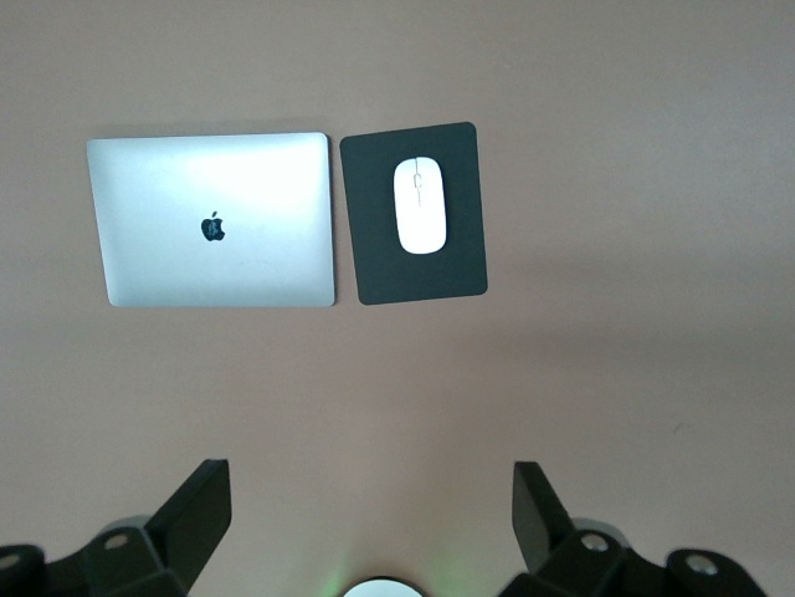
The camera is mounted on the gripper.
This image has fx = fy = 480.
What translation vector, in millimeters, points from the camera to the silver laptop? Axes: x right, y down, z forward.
-238, -104, 601
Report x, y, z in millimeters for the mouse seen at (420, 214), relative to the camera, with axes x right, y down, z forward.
23, -107, 578
